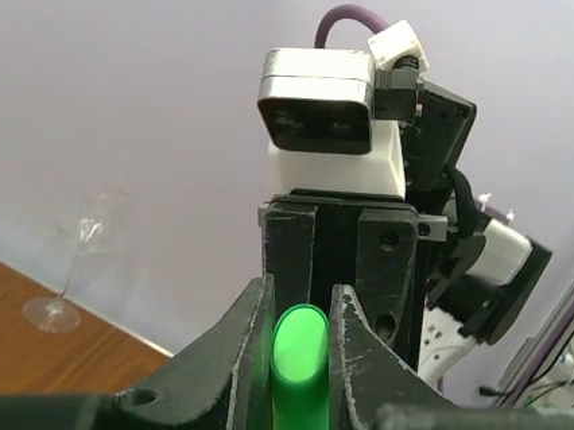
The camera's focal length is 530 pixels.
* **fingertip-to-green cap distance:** 30 mm
